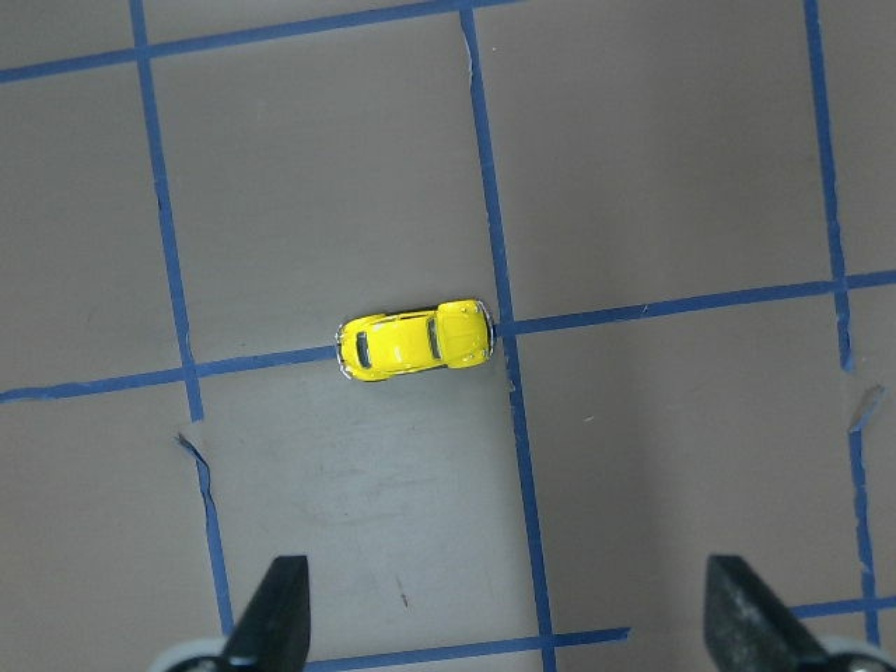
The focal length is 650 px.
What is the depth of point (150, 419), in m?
0.49
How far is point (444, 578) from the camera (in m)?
0.49
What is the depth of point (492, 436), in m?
0.48
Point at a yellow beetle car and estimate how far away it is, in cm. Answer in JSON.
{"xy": [381, 346], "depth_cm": 44.4}
